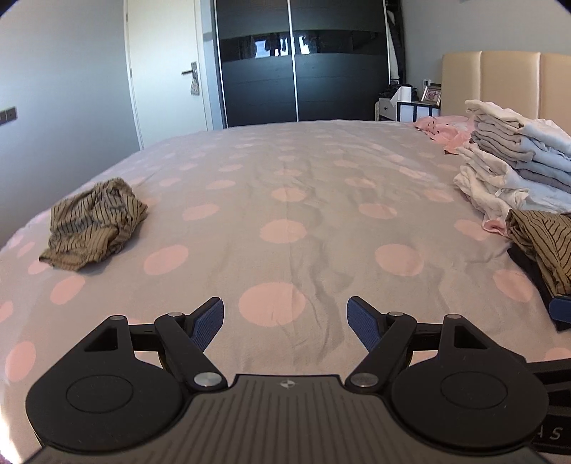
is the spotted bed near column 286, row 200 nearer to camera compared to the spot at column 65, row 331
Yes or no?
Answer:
No
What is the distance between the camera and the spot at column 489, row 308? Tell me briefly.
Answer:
About 241 millimeters.
